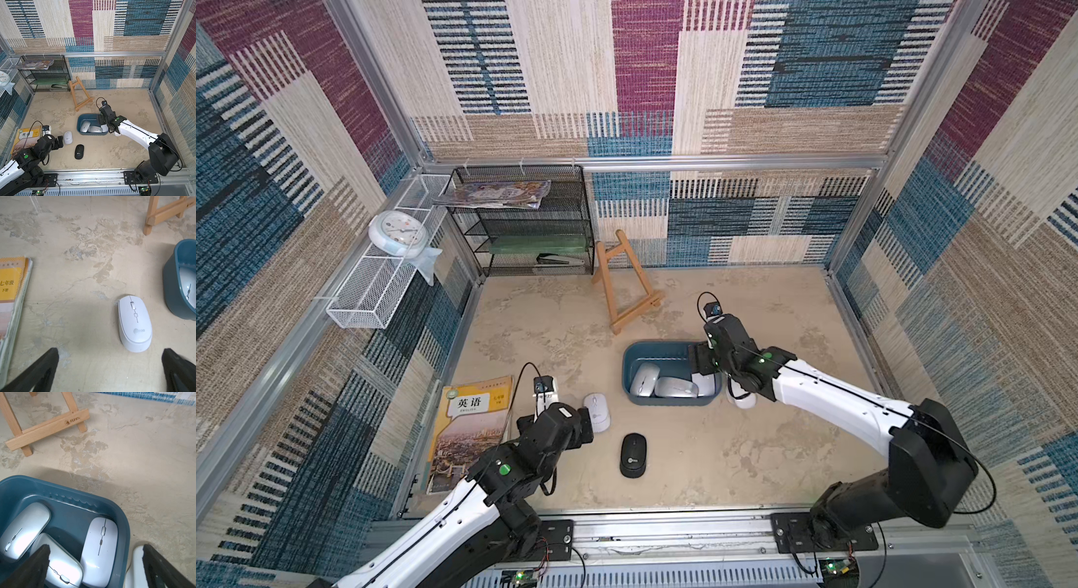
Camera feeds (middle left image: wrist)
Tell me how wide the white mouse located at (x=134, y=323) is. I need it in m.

around 0.058 m

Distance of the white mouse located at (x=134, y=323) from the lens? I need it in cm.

around 19.0 cm

